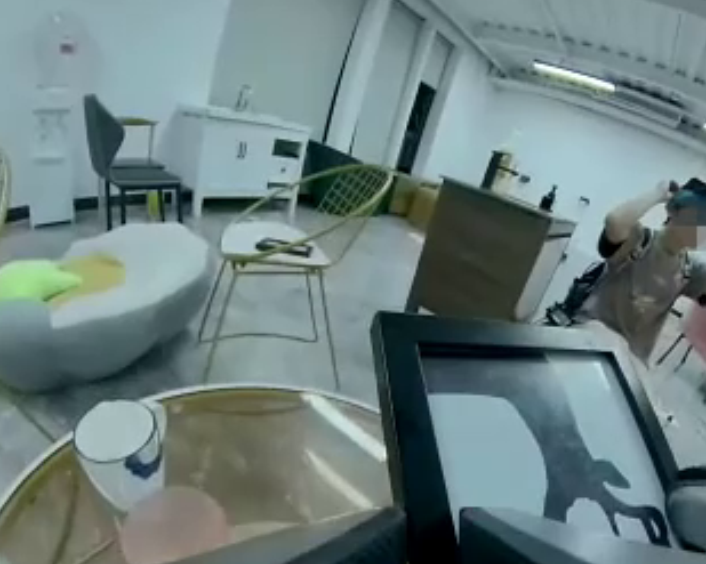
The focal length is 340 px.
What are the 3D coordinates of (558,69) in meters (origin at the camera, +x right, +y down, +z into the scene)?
(2.596, -3.024, 3.926)

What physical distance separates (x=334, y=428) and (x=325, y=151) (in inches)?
125.19

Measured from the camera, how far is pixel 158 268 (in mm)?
1099

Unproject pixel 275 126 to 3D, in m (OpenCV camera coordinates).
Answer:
(-0.651, -1.268, 2.828)

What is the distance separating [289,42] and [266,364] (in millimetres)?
3239

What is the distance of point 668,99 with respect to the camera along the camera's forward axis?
327.0 cm

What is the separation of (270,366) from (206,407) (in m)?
0.780

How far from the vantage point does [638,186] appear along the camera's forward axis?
13.001 feet

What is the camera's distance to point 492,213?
121.3 centimetres

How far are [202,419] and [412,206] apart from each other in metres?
4.046

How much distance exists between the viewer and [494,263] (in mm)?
1239

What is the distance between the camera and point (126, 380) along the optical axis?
100.7 centimetres

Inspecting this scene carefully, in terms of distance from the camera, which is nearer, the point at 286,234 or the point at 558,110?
the point at 286,234

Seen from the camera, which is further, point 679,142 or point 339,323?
point 679,142

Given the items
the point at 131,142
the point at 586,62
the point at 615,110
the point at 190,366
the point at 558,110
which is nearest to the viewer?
the point at 190,366

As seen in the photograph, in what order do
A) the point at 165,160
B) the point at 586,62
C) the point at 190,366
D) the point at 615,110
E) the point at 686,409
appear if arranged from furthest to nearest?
the point at 615,110 → the point at 586,62 → the point at 165,160 → the point at 686,409 → the point at 190,366

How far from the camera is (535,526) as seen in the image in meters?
0.055

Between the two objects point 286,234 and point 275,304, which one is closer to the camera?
point 286,234

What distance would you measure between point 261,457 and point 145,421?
23.4 centimetres

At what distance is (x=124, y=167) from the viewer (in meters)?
1.898

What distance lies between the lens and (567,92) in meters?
4.431

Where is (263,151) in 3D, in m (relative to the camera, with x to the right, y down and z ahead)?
(-0.737, -1.065, 2.854)

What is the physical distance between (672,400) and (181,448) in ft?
8.383
